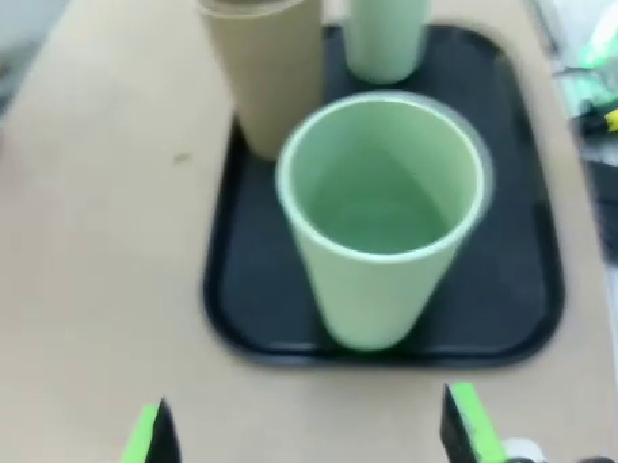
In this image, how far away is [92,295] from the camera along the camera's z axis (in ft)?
1.199

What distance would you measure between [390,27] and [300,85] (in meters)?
0.109

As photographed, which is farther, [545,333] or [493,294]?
[493,294]

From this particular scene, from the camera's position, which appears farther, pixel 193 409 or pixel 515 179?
pixel 515 179

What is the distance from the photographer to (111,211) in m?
0.404

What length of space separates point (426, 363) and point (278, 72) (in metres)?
0.216

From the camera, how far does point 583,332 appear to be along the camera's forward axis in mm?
320

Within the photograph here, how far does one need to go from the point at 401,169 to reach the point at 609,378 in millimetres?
220

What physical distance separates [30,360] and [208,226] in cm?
18.2

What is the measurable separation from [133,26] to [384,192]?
42.3 cm

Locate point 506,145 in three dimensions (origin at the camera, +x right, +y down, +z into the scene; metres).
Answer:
(0.171, -0.074, 0.402)

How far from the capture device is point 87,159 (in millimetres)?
437

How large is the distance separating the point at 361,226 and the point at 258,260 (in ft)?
0.322

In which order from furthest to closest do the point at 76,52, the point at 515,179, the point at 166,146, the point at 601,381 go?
the point at 76,52, the point at 166,146, the point at 515,179, the point at 601,381

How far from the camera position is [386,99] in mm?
225

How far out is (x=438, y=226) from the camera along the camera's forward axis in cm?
27.3

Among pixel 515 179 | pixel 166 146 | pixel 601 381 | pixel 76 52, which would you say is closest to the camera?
pixel 601 381

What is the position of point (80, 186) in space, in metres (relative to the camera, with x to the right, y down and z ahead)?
(-0.209, -0.043, 0.422)

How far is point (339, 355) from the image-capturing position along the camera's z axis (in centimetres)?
32.5

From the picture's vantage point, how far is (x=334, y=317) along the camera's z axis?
284 mm

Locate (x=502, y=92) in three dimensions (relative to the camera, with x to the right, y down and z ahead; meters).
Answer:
(0.183, -0.130, 0.431)

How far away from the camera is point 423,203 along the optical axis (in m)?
0.273

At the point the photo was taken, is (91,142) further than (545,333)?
Yes
